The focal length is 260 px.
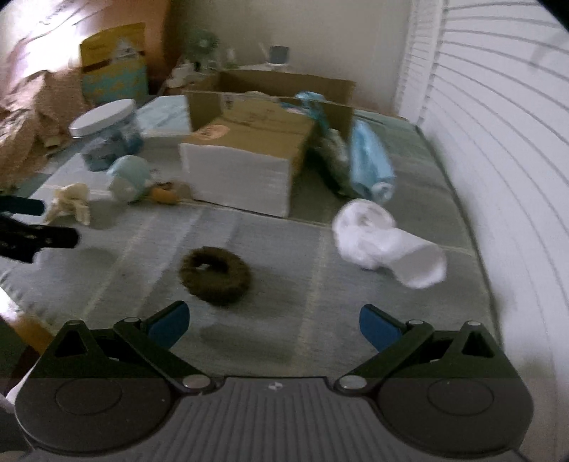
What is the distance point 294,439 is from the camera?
37 millimetres

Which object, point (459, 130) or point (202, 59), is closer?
point (459, 130)

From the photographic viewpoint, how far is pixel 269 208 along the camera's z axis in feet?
0.71

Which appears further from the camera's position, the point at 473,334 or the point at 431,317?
the point at 431,317

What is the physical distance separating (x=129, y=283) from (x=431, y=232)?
0.26m

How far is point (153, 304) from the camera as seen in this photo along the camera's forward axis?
161 millimetres

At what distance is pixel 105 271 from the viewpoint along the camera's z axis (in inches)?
7.00

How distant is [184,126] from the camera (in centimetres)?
36.7

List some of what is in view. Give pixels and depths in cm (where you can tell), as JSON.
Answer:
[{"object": "brown fuzzy ring", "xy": [215, 275]}, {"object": "crumpled white sock", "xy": [387, 245], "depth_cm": 14.9}]

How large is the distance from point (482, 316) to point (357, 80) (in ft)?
3.14

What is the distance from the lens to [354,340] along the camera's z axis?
148 millimetres

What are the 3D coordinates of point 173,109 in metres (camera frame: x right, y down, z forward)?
(-0.195, -0.257, 0.434)

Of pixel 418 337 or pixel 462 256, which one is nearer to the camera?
pixel 418 337

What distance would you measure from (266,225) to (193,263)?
0.07 m

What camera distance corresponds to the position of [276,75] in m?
0.37

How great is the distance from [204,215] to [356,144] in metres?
0.15

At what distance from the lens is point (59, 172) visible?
297 millimetres

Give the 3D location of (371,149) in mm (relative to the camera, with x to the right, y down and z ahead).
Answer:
(84, -83, 212)
